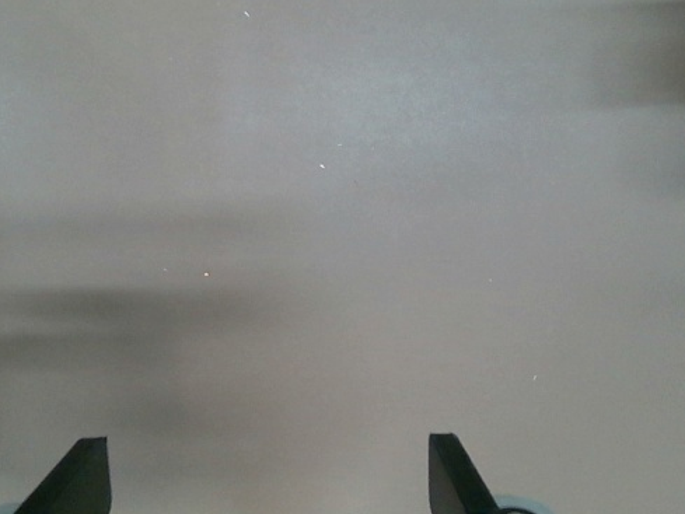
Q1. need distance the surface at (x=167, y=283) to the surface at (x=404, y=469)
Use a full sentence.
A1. Between the surface at (x=167, y=283) and the surface at (x=404, y=469), the distance is 35.1 cm.

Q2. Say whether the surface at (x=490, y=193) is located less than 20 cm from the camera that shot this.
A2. Nope

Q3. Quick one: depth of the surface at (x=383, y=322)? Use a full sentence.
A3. The range from the camera to the surface at (x=383, y=322) is 61.2 cm.

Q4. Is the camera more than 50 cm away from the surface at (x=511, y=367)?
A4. Yep

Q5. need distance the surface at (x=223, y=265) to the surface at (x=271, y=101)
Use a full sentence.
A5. A straight line from the surface at (x=223, y=265) to the surface at (x=271, y=101) would be 18.3 cm long.

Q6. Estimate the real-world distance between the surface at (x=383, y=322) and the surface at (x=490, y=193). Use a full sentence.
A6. Taking depth into account, the surface at (x=383, y=322) and the surface at (x=490, y=193) are 18.3 cm apart.

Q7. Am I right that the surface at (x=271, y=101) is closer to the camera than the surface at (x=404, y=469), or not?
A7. Yep

